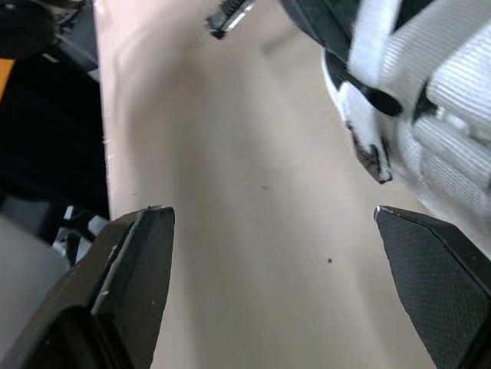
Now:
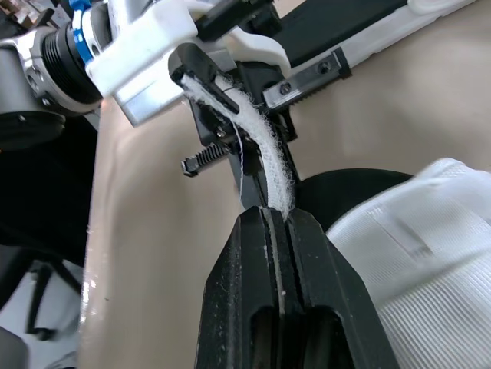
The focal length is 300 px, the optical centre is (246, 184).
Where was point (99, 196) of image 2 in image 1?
[108, 109]
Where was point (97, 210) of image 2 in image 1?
[109, 121]
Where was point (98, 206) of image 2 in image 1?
[109, 118]
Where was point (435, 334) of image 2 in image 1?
out of view
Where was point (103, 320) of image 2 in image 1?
hidden
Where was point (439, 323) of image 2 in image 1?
out of view
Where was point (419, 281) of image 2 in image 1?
out of view
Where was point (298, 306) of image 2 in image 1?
on the gripper
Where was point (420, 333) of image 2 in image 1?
out of view
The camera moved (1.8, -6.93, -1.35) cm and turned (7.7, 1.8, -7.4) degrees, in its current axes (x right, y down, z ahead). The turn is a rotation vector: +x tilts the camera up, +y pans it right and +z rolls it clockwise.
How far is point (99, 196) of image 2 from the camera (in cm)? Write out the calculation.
Match in image 1: (108, 109)
Lens distortion: small
With the camera's turn undone = (108, 109) rotated by (-7.7, -1.8, 7.4) degrees = (109, 132)
Parallax in y = 132 - 196 = -64 px
Pixels from centre = 132 - 184 = -52 px
Depth = (focal length * move down - pixels from centre * move ahead) / parallax = (300 * (-6.93) - (-52) * (-1.35)) / (-64) = (-2079 - 70.2) / (-64) = -2149.2 / (-64) = 33.6 cm
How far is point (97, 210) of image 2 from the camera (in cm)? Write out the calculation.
Match in image 1: (109, 121)
Lens distortion: small
With the camera's turn undone = (109, 121) rotated by (-7.7, -1.8, 7.4) degrees = (107, 144)
Parallax in y = 144 - 210 = -66 px
Pixels from centre = 144 - 184 = -40 px
Depth = (focal length * move down - pixels from centre * move ahead) / parallax = (300 * (-6.93) - (-40) * (-1.35)) / (-66) = (-2079 - 54) / (-66) = -2133 / (-66) = 32.3 cm
